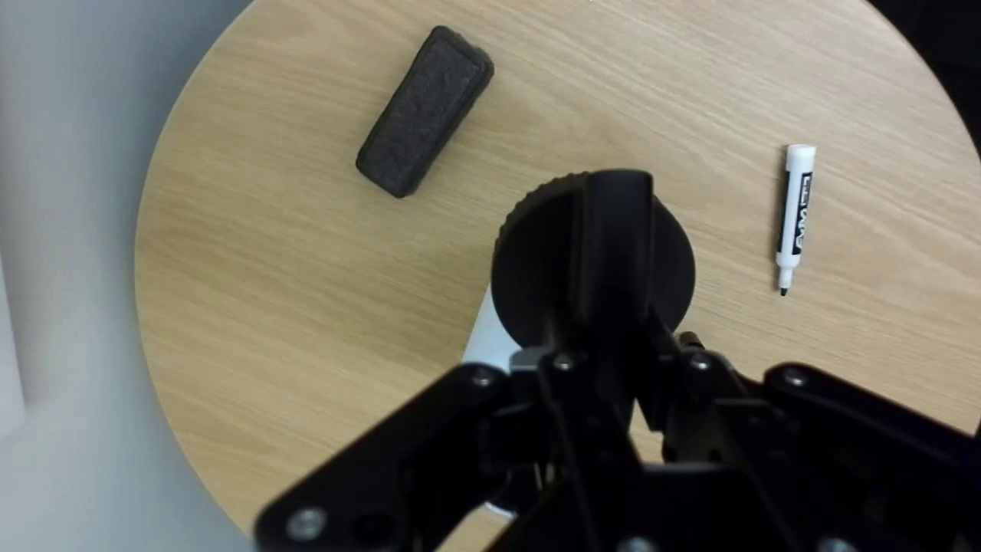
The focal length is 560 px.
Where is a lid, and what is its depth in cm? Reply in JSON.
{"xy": [529, 267], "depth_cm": 18.4}
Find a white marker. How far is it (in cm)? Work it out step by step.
Pixel: (795, 207)
Edge pixels: (784, 294), (801, 144)
Size in pixels = √((801 - 784)² + (294 - 144)²) = 151 px
Real size ≈ 11.9 cm
Distance = focal length × real size / size in pixels = 560 × 11.9 / 151 = 44.1 cm
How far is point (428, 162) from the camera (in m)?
0.43
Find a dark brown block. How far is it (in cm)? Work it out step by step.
Pixel: (425, 111)
Edge pixels: (376, 184), (469, 43)
Size in pixels = √((469 - 376)² + (184 - 43)²) = 169 px
Real size ≈ 12.5 cm
Distance = focal length × real size / size in pixels = 560 × 12.5 / 169 = 41.4 cm
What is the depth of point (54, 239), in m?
0.48
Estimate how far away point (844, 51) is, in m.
0.40
